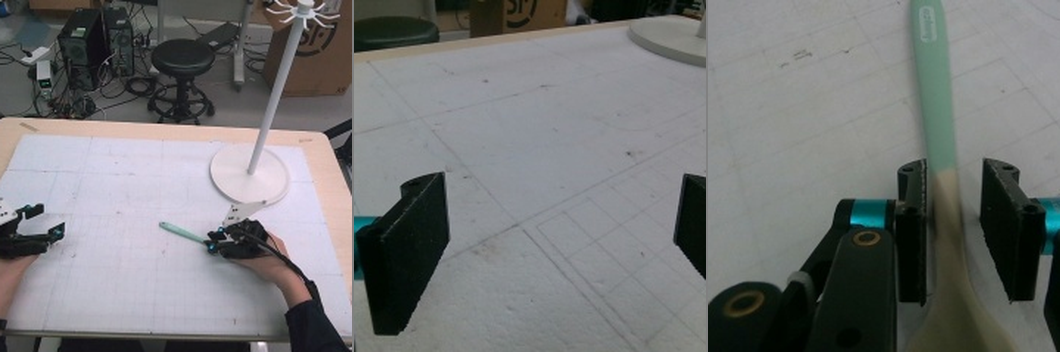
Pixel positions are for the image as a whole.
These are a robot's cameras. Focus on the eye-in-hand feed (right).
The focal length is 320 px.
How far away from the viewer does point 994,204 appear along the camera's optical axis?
0.265 feet

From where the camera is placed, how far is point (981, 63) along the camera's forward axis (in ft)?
0.448

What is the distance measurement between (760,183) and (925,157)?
0.206 feet

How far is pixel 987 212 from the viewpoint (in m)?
0.087

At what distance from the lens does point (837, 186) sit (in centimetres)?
12.0

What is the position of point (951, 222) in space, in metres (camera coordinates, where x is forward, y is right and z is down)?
(0.100, 0.022, 0.015)

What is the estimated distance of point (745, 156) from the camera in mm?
132

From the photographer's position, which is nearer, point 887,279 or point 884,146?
point 887,279

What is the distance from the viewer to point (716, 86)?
15.2 cm

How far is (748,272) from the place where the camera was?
0.362 feet

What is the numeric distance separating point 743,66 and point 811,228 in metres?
0.089

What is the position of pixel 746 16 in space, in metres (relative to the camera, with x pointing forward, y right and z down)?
(0.171, -0.070, -0.082)

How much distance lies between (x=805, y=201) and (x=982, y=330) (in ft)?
0.240

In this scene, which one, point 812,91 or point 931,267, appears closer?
point 931,267

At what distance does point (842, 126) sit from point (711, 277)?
69 millimetres

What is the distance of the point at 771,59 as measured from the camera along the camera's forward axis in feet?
0.507

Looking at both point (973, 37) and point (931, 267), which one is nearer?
point (931, 267)
